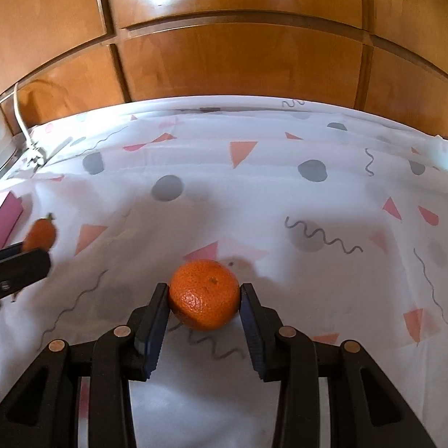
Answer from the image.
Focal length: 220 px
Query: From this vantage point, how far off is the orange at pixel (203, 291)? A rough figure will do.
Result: Roughly 104 mm.
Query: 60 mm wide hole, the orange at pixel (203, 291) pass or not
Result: Yep.
